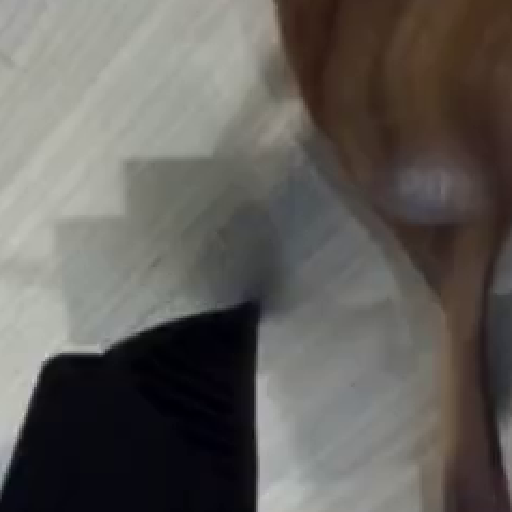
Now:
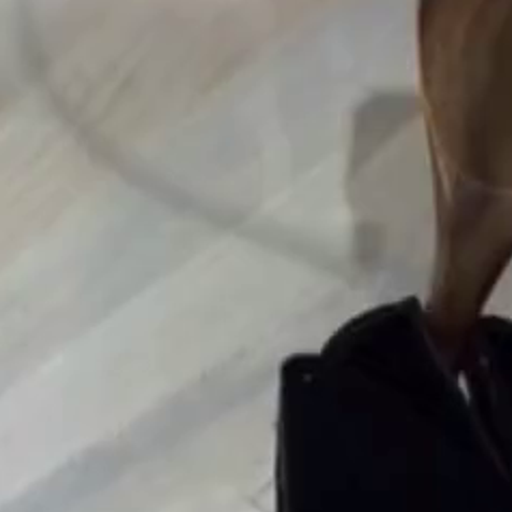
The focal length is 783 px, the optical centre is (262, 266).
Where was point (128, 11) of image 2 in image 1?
out of view
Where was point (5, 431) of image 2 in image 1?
out of view
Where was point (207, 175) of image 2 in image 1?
out of view
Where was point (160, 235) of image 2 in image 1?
out of view
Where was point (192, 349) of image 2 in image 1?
[2, 389]
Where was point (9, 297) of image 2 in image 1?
out of view
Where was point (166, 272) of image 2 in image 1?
out of view
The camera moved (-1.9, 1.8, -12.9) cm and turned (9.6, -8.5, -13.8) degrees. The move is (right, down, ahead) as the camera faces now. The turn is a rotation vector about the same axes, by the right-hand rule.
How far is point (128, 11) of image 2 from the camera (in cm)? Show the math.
Match in image 1: out of view, so can't triangulate
Depth ≈ 28.6 cm
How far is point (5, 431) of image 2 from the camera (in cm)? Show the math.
Match in image 1: out of view, so can't triangulate
Depth ≈ 37.6 cm
